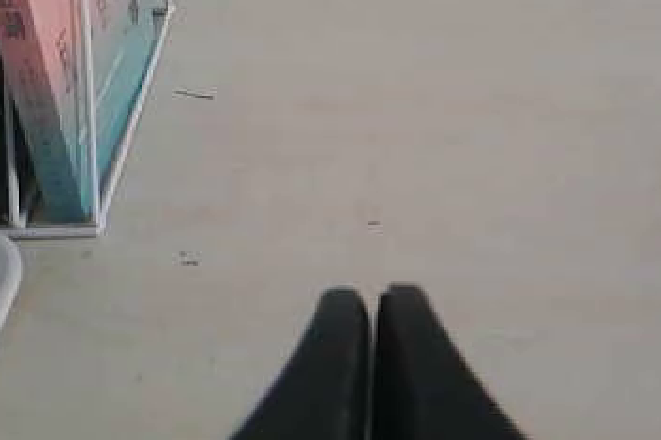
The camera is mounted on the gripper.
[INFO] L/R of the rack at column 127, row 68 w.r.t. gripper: left
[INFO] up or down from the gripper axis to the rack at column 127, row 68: down
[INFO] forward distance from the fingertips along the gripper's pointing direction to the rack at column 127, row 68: 13.7 in
